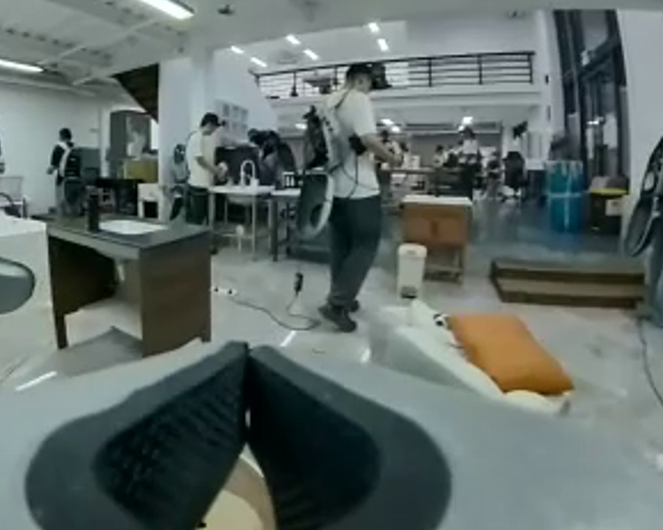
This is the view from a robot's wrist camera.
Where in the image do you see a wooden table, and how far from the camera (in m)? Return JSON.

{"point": [161, 290], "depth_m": 1.45}

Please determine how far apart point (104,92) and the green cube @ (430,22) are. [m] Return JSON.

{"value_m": null}

